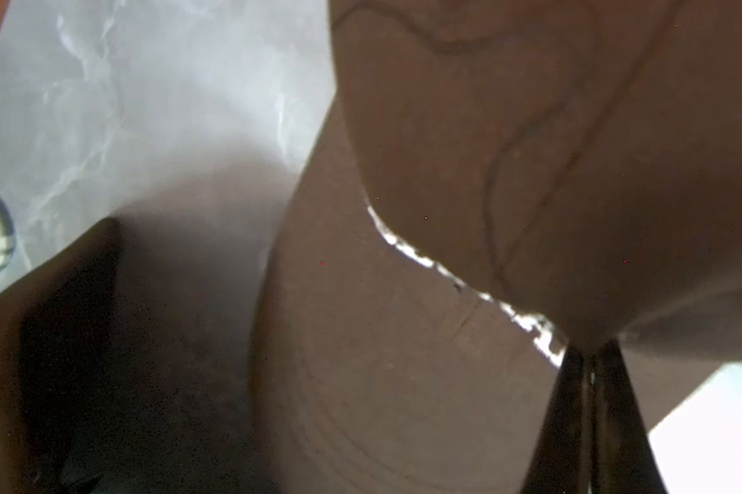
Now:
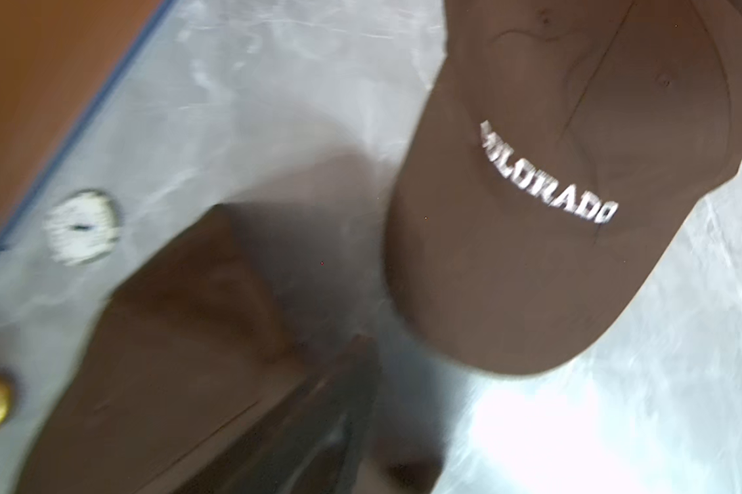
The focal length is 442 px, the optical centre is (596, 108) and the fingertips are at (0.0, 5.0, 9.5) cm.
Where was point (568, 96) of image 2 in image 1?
[499, 215]
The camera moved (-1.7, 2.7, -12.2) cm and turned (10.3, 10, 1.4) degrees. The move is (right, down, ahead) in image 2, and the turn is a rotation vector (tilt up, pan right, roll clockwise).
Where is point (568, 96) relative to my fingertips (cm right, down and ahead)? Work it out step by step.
Match in image 1: (499, 215)
Lens distortion: small
Without the rotation = (499, 215) rotated by (-10.3, -10, -1.4) degrees = (408, 317)
Shift in y = 317 − 96 = 221 px
Pixels from centre = 317 − 108 = 209 px
Depth = (focal length × move down − pixels from centre × move ahead) ÷ shift = (442 × 2.7 − 209 × (-12.2)) ÷ 221 = (1193.4 − (-2549.8)) ÷ 221 = 3743.2 ÷ 221 = 16.9 cm
Right of the camera = (x − centre x) × depth ÷ focal length = (568 − 596) × 16.9 ÷ 442 = -1.1 cm
Down from the camera = (y − centre y) × depth ÷ focal length = (96 − 108) × 16.9 ÷ 442 = -0.5 cm
Offset = (right, down, depth) − fingertips = (-1.1, -0.5, 16.9) − (0.0, 5.0, 9.5) = (-1.1, -5.5, 7.4) cm
Is that point where the fingertips would close? no
